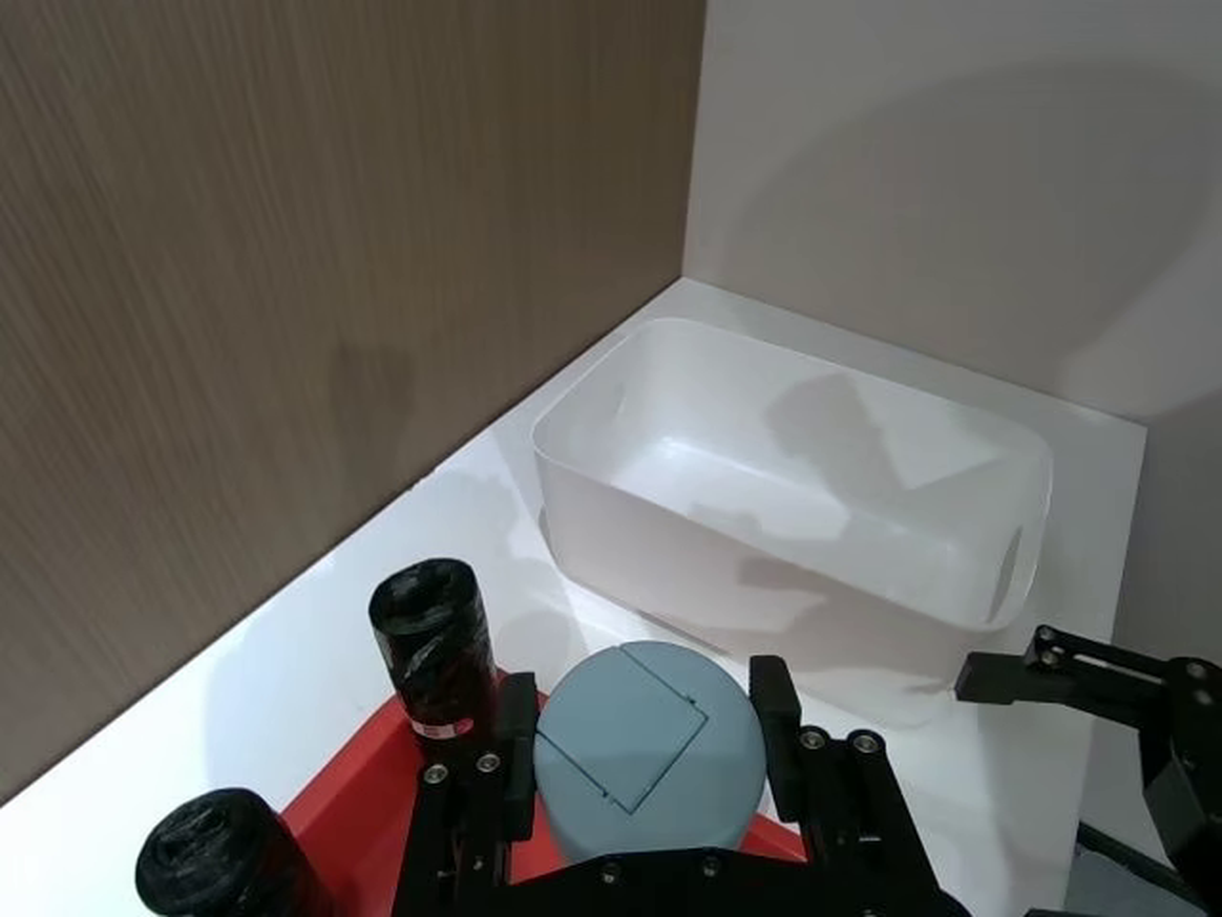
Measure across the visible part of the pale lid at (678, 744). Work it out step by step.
Real size ≈ 4.9 cm
Edge pixels: (533, 759), (761, 737)
Apparent size = sqrt((761 - 533)^2 + (759 - 737)^2) = 229 px
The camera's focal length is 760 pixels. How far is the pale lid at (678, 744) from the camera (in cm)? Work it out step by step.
Distance = focal length * real size / apparent size = 760 * 4.9 / 229 = 16.3 cm
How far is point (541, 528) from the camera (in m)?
0.580
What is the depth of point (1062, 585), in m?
0.547
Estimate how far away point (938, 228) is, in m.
0.707
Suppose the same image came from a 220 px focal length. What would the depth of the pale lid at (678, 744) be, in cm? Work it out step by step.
Distance = focal length * real size / apparent size = 220 * 4.9 / 229 = 4.7 cm
